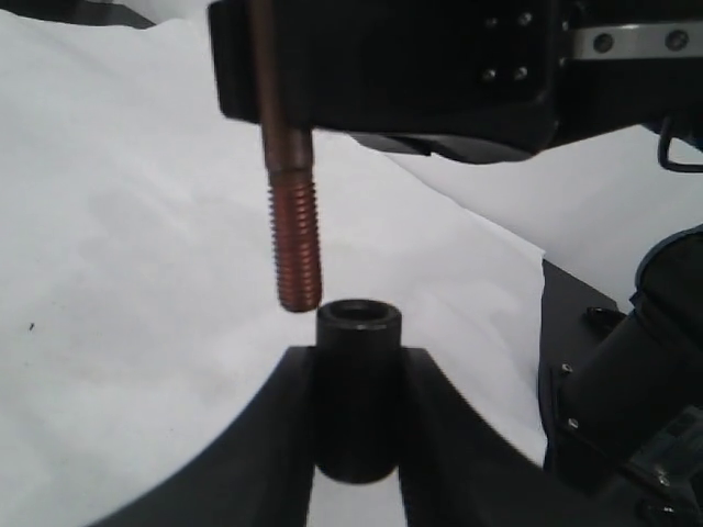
1. Which is nearest the camera out of the bolt at pixel x=294, y=253 and the spot at x=603, y=186?
a. the spot at x=603, y=186
b. the bolt at pixel x=294, y=253
b
2. I need to know which of the spot at x=512, y=226 and the sleeve at pixel x=359, y=331 is farther from the camera.
a. the sleeve at pixel x=359, y=331
b. the spot at x=512, y=226
b
3. closest to cam between the spot at x=137, y=49 and the spot at x=194, y=358?
a. the spot at x=194, y=358
b. the spot at x=137, y=49
a
4. farther from camera: the spot at x=38, y=215 than the spot at x=79, y=362?
a. No
b. Yes
b
5. I'd like the distance from the camera to the spot at x=604, y=204.
a. 247.2 cm
b. 484.7 cm
c. 64.3 cm
d. 126.1 cm
c
